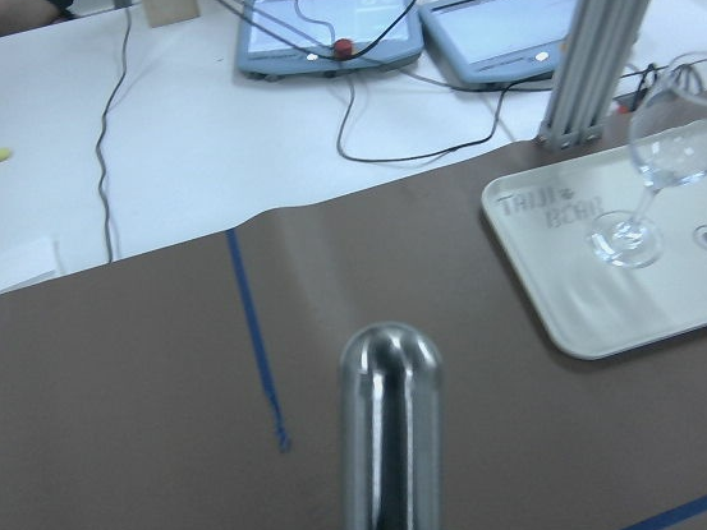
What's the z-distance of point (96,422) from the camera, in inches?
20.6 inches
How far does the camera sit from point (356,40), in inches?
37.8 inches
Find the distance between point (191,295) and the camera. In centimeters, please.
59.5 centimeters
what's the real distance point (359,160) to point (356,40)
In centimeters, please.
24.9 centimeters
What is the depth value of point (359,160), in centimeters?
83.8 centimeters
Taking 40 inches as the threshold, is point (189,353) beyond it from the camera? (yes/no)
no
